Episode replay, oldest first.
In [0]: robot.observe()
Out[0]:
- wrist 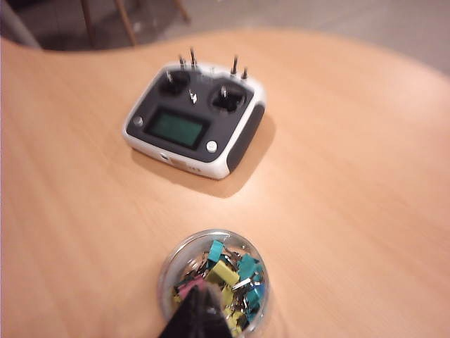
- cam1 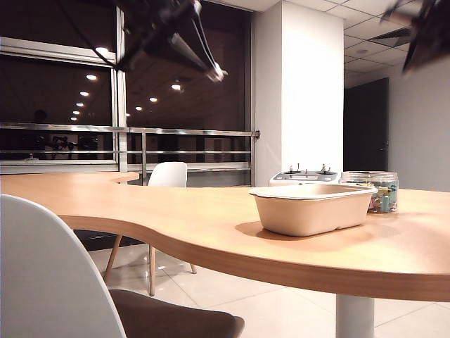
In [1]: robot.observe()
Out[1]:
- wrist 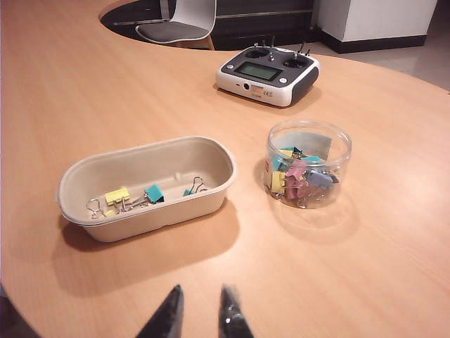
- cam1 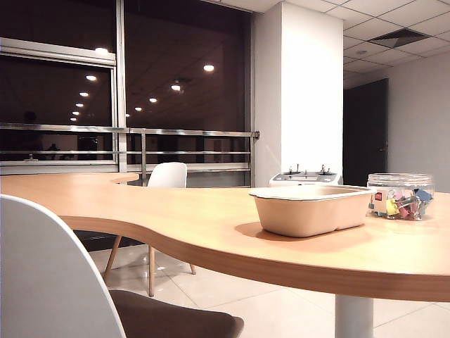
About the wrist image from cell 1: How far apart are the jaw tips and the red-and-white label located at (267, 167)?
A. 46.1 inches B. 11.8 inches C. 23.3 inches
B.
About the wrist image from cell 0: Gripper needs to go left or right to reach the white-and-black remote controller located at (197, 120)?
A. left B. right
A.
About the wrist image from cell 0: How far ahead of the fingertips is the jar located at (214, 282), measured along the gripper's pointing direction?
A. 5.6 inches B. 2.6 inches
A.
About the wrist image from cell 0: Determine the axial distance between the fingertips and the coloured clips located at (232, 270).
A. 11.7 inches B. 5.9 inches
B.
